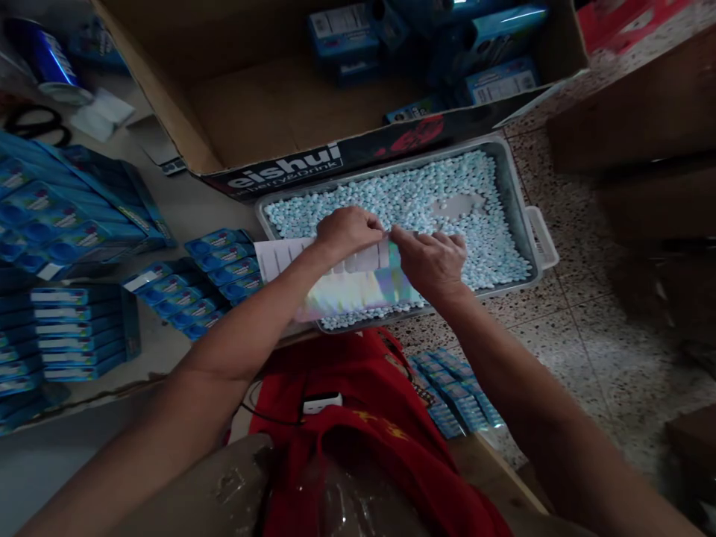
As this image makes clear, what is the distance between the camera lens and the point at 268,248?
0.329 m

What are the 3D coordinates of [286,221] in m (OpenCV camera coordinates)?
(-0.140, -0.121, 0.458)

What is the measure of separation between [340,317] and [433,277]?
246 millimetres

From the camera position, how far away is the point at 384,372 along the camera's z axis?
0.518 metres

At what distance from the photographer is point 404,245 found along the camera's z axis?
1.115 ft

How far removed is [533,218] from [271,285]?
3.867 feet

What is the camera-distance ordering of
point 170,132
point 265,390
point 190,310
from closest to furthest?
point 170,132, point 190,310, point 265,390

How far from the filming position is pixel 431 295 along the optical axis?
338 millimetres

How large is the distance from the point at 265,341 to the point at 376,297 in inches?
10.65

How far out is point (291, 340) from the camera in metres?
0.491

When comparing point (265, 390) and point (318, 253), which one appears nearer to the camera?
point (318, 253)

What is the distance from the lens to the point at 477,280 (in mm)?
536

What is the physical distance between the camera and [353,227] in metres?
0.297

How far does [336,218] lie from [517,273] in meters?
0.443

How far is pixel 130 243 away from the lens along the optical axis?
308 mm

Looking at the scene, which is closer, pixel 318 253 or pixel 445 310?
pixel 318 253

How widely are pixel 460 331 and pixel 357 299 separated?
0.695ft

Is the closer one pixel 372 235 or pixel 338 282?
pixel 372 235

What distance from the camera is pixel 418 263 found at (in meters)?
0.324

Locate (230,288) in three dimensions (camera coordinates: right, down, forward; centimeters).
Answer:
(-21.8, 4.6, 39.2)

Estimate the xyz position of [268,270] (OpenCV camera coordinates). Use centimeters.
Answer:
(-12.9, 0.3, 33.2)

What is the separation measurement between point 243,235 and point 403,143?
1.075 ft

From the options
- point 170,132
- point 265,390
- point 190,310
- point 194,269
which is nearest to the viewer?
point 170,132
